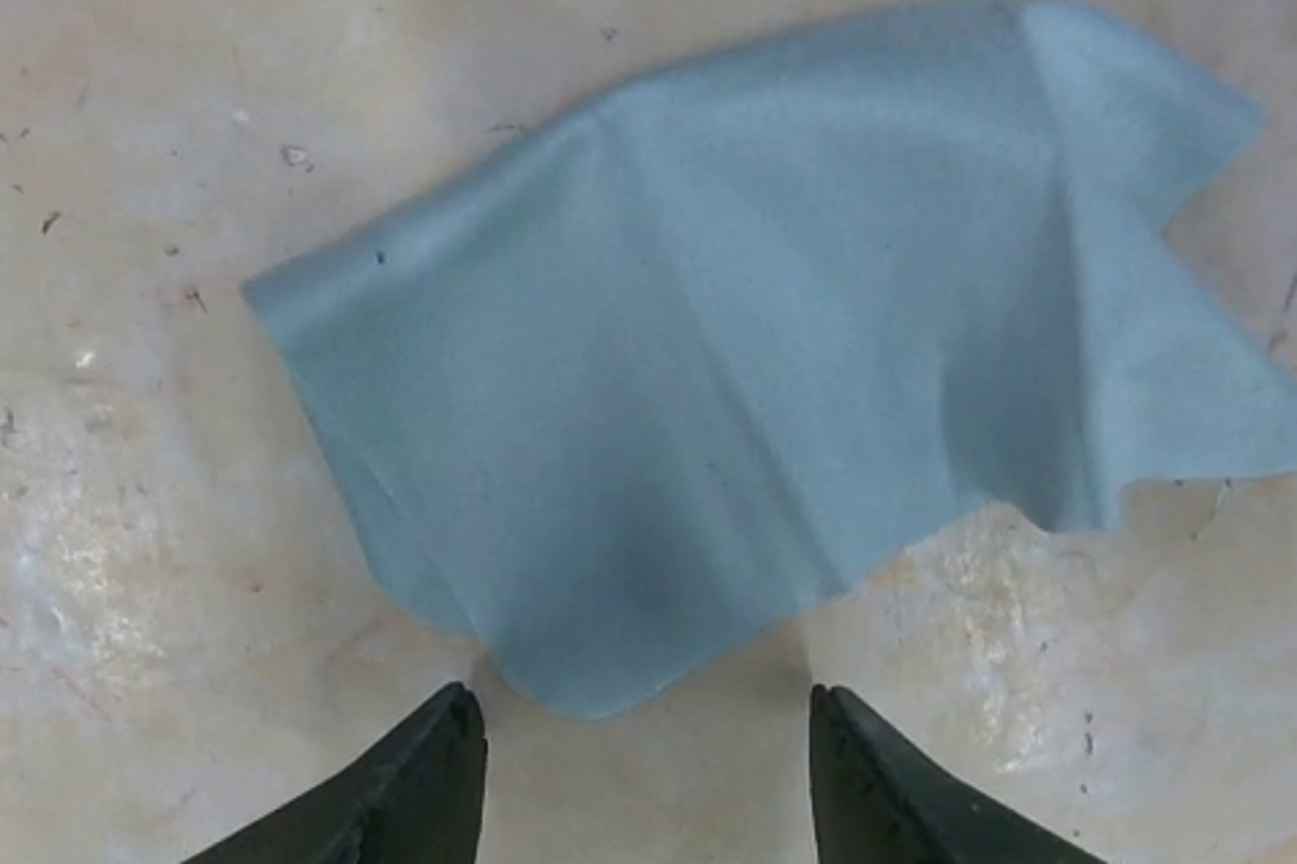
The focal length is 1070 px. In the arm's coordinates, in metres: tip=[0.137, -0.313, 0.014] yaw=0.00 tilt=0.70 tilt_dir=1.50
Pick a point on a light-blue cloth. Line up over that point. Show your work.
Light-blue cloth: at (826, 290)
Where the gripper would land: (643, 700)
Gap right in the picture ~ 0.024 m
Gap up in the picture ~ 0.056 m
Picture right, in the arm's axes = (cos(yaw), sin(yaw)) = (cos(0.00), sin(0.00)) = (1.000, 0.000)
Picture up, in the arm's axes = (-sin(yaw), cos(yaw)) = (0.000, 1.000)
Move = gap right * picture right + gap up * picture up = 0.024 * (1.000, 0.000) + 0.056 * (0.000, 1.000) = (0.024, 0.056) m
Target = tip + move = (0.137, -0.313) + (0.024, 0.056) = (0.161, -0.257) m
Length of the move = sqrt(0.024**2 + 0.056**2) = 0.061 m
Lined up to begin with (within 0.02 m)? 0.061 >= 0.02, so no
